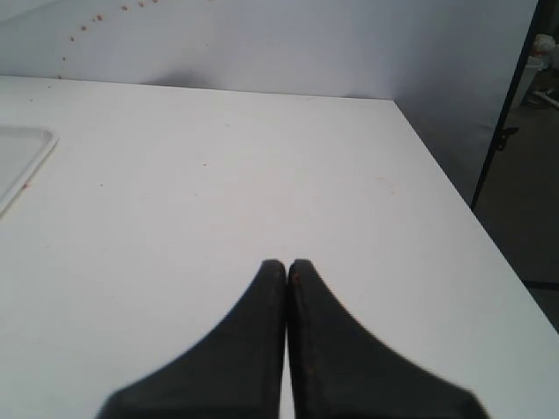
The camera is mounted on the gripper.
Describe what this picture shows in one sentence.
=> A mostly bare white surface is seen from above, with dark gripper fingers at the bottom, the corner of a pale flat object at the left edge, and grey panels along the back and right.
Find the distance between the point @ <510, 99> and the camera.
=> 68.0 cm.
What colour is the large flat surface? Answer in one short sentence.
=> The large flat surface is white.
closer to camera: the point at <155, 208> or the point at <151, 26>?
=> The point at <155, 208>.
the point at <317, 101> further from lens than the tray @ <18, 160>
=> Yes.
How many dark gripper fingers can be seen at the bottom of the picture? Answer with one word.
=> Two
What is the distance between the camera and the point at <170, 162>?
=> 49.5 cm.
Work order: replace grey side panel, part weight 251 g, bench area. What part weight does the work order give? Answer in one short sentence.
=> The work order gives a part weight of 251 g.
